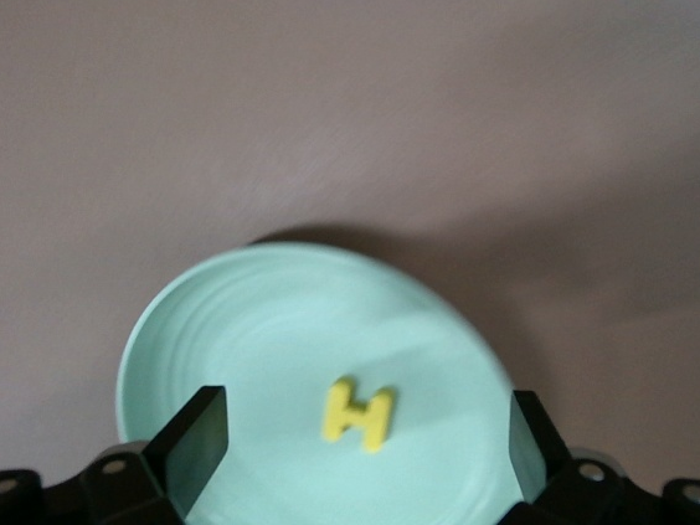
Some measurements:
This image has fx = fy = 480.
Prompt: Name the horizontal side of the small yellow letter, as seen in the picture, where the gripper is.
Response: Right.

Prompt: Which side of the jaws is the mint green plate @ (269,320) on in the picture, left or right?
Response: Left.

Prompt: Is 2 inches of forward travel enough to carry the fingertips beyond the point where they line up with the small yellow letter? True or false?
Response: False.

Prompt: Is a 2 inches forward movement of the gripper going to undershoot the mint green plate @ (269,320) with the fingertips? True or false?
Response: True.

